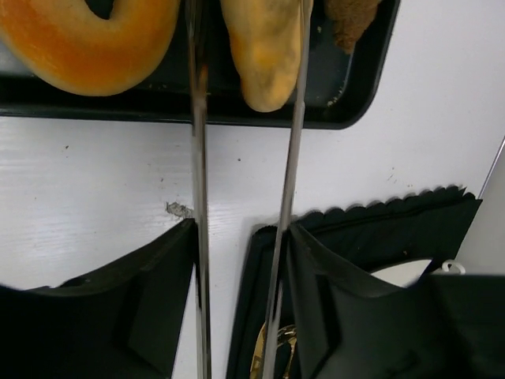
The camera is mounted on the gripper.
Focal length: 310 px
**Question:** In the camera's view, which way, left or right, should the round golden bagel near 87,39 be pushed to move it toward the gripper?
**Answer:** Right

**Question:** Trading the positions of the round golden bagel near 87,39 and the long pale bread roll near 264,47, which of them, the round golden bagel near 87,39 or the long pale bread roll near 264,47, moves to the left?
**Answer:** The long pale bread roll

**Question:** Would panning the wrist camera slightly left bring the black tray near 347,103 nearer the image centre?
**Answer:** No

